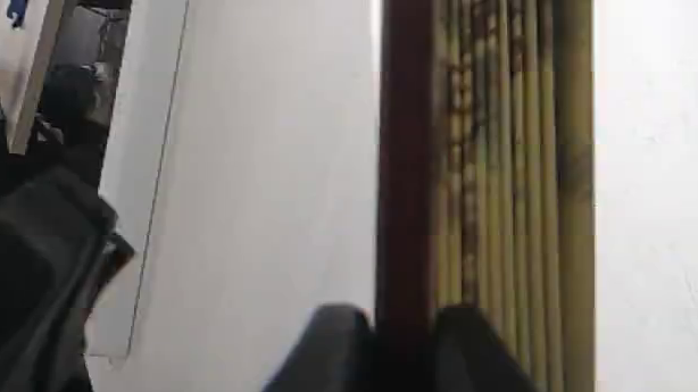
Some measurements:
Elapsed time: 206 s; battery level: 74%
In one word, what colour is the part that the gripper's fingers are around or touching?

Maroon

If I drew a straight line from pixel (405, 8) to the cream pleats at (514, 66), how long would it be? (Unit: m) Tell me briefly.

Around 0.042m, point to point.

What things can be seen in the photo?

Pleated yellowish item with maroon edge, white surface, dark gripper fingers, dark object at left

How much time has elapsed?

206 s

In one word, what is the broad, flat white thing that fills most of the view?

Table

